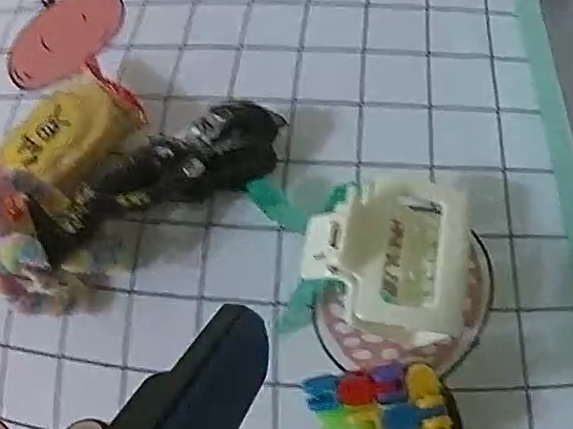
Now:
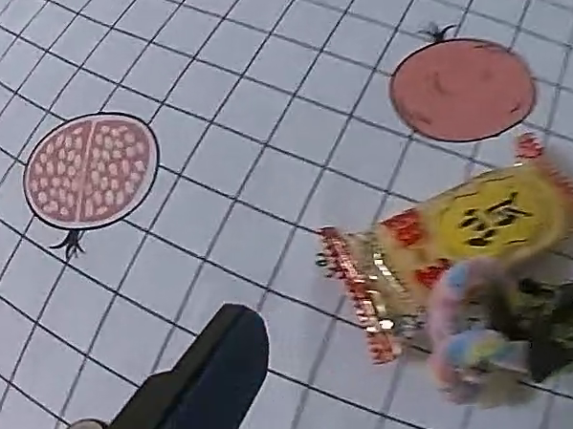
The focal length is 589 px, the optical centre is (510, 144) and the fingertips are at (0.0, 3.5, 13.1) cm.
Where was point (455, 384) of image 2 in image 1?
[23, 296]
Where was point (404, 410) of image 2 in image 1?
[19, 337]
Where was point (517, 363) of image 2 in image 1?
[40, 258]
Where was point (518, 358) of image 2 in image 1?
[39, 253]
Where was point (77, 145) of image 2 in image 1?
out of view
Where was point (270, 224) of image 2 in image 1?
out of view
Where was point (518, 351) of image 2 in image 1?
[36, 246]
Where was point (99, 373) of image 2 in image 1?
out of view
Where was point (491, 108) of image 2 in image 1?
[81, 45]
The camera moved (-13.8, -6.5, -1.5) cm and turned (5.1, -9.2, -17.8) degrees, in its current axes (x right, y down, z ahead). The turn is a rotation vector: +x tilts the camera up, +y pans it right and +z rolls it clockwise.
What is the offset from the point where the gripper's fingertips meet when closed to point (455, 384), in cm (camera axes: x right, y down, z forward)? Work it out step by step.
Same point in image 1: (23, 296)
Lens distortion: too large to triangulate
Estimated depth ≈ 18.3 cm
Right of the camera ≈ -1.8 cm
Down from the camera ≈ 8.0 cm
From the fingertips = (right, down, depth) − fingertips = (-1.8, 8.0, 18.3) − (0.0, 3.5, 13.1) = (-1.8, 4.5, 5.2) cm
If I closed now, would that point be between the fingertips? no
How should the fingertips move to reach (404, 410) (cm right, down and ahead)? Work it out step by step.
Same point in image 1: (19, 337)
Lens distortion: too large to triangulate
Estimated depth ≈ 19.5 cm
Right of the camera ≈ -3.9 cm
Down from the camera ≈ 9.6 cm
From the fingertips = (right, down, depth) − fingertips = (-3.9, 9.6, 19.5) − (0.0, 3.5, 13.1) = (-3.9, 6.1, 6.4) cm
If I closed now, would that point be between the fingertips? no
